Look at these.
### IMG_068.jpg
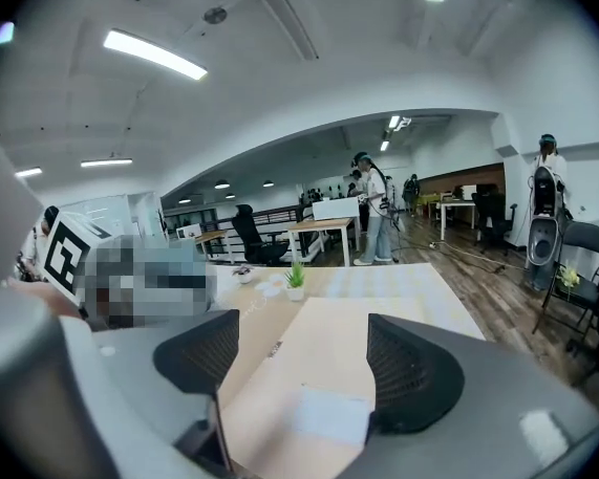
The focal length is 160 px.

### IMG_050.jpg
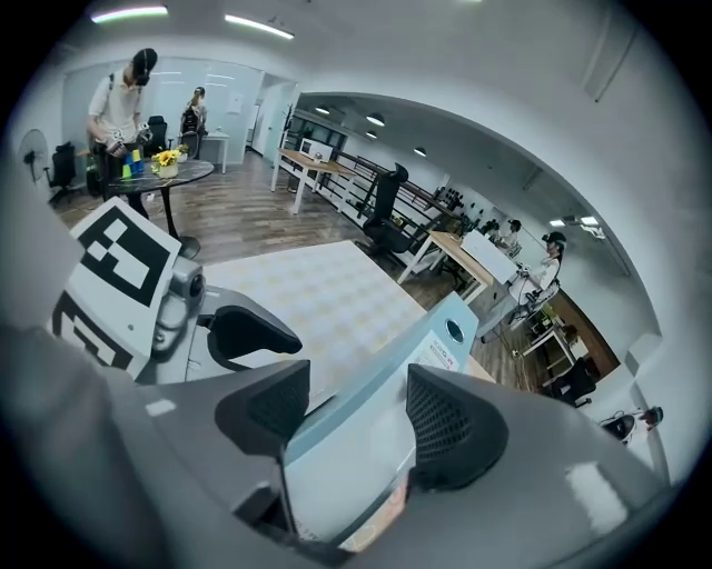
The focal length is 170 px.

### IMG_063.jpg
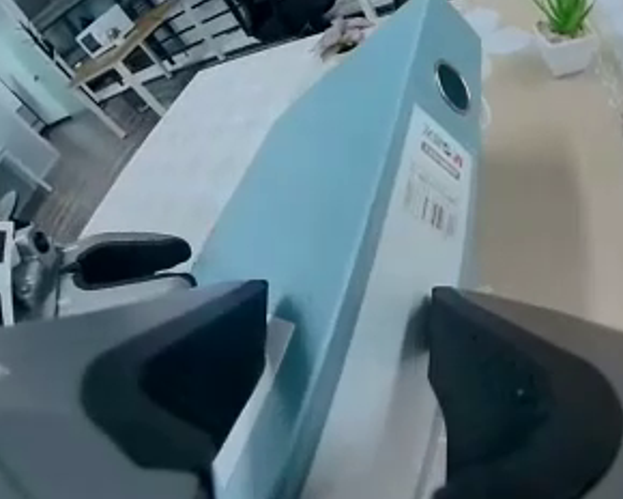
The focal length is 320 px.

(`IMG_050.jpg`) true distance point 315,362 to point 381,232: 1.6 m.
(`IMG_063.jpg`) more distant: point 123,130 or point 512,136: Point 123,130.
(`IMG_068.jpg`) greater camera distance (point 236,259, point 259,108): Point 236,259.
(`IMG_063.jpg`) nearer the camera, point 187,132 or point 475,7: Point 475,7.
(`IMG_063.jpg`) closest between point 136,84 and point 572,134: Point 572,134.
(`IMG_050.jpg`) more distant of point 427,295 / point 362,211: Point 362,211.
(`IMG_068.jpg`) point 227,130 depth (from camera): 2.5 m.
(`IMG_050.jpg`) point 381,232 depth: 1.7 m.
